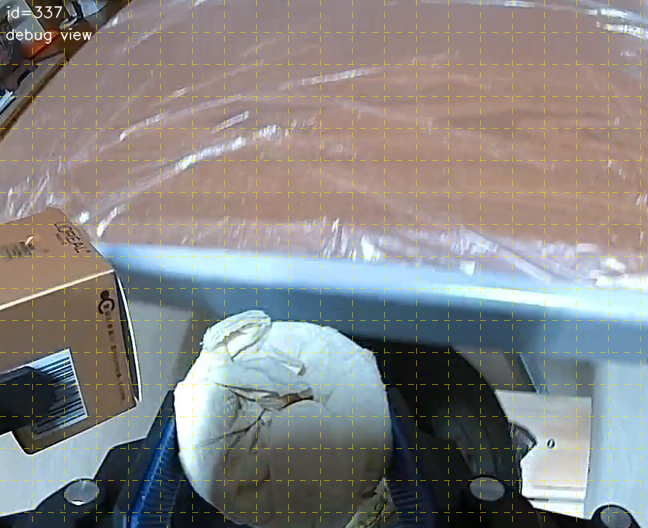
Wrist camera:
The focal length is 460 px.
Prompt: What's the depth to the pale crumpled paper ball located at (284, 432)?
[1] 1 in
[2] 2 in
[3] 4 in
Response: [3] 4 in

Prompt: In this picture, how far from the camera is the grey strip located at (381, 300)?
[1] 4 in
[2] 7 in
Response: [2] 7 in

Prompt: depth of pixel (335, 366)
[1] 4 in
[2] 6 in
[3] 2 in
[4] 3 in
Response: [1] 4 in

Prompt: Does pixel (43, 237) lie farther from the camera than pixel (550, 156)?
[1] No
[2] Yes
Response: [1] No

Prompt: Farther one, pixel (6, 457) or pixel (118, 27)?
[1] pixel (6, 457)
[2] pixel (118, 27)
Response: [1] pixel (6, 457)

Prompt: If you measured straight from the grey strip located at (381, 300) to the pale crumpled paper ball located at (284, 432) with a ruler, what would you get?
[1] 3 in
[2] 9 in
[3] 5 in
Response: [1] 3 in

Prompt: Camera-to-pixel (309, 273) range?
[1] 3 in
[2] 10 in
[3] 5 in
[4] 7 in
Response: [4] 7 in

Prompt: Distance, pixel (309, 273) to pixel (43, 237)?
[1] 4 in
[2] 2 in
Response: [1] 4 in

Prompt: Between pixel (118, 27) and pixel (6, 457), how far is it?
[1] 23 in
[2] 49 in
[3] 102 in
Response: [2] 49 in

